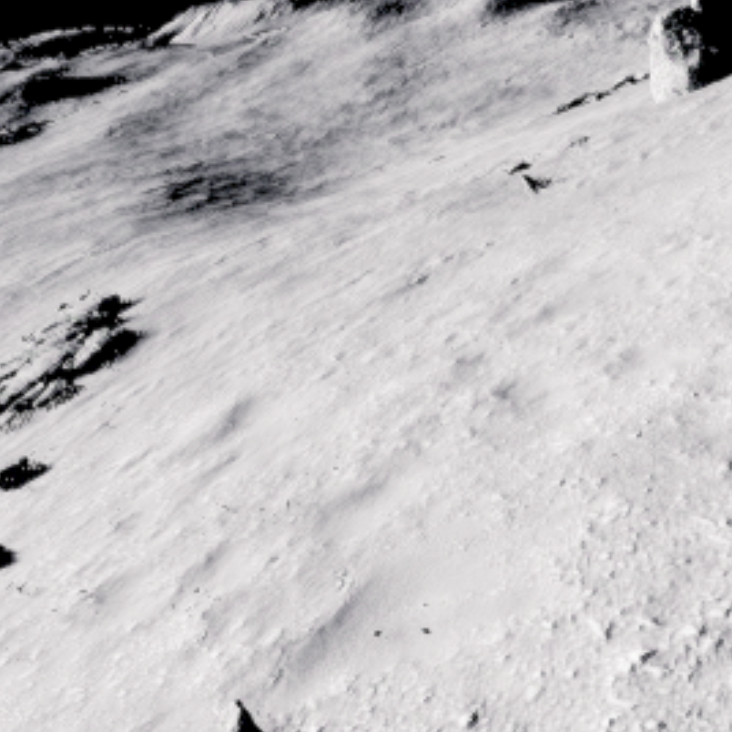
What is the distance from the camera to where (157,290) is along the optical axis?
2398cm

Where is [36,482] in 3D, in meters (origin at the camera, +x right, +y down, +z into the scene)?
(-4.80, 1.69, 12.45)

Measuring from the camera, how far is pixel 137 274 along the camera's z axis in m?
28.5

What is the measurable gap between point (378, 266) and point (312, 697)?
12.3 metres

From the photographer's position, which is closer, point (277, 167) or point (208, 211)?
point (208, 211)

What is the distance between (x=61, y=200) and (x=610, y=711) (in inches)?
2242

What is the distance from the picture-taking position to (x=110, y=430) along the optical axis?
1335 cm

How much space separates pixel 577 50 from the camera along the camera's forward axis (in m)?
79.5

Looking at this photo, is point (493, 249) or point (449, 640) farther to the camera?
point (493, 249)

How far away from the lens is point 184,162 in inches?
2735

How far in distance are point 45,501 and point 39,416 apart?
5.14 metres

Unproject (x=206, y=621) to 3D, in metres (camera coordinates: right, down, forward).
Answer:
(-1.28, 1.93, 7.02)

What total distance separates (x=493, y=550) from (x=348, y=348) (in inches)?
252

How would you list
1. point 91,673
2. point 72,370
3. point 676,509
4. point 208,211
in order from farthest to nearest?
point 208,211 → point 72,370 → point 91,673 → point 676,509

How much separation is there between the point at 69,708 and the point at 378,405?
14.8ft

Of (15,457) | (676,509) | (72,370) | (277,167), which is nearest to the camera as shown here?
(676,509)

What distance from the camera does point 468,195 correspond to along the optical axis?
22520 mm

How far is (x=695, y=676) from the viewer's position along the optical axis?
4.84 meters

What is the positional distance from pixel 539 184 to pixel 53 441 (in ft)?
37.7

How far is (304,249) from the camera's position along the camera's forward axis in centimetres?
2253

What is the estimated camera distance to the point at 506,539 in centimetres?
651

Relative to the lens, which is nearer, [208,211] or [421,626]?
[421,626]

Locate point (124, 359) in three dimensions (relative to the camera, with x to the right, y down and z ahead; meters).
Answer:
(-5.04, -0.14, 17.75)
